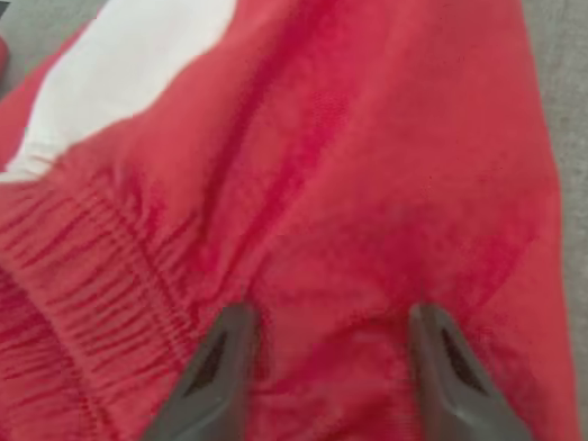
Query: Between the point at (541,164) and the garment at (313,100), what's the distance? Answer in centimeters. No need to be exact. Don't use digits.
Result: Five centimetres
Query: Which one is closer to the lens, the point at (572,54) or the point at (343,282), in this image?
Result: The point at (343,282)
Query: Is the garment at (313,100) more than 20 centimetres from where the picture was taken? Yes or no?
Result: No
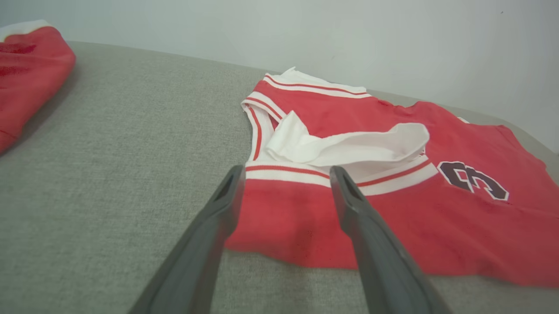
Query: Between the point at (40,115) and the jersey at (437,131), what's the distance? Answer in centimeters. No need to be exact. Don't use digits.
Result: Forty-one centimetres
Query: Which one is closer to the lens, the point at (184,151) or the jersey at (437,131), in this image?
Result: The point at (184,151)
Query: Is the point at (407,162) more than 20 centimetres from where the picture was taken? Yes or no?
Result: No
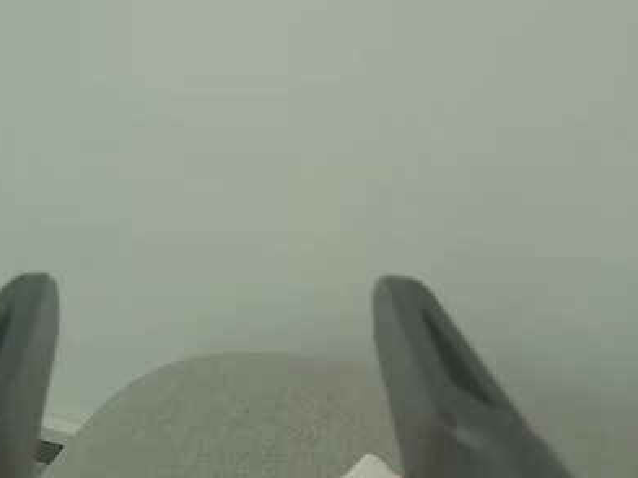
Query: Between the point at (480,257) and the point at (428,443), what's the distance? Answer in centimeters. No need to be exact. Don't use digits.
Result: Forty-two centimetres
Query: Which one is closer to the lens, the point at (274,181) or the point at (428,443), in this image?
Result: The point at (428,443)
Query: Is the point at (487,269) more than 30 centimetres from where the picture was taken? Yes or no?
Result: Yes
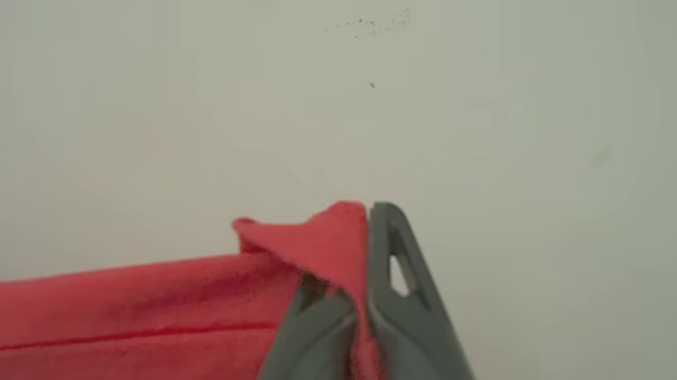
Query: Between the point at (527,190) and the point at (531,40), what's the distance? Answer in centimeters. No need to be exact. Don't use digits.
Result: Nine centimetres
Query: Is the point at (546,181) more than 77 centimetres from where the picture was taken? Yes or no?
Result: No
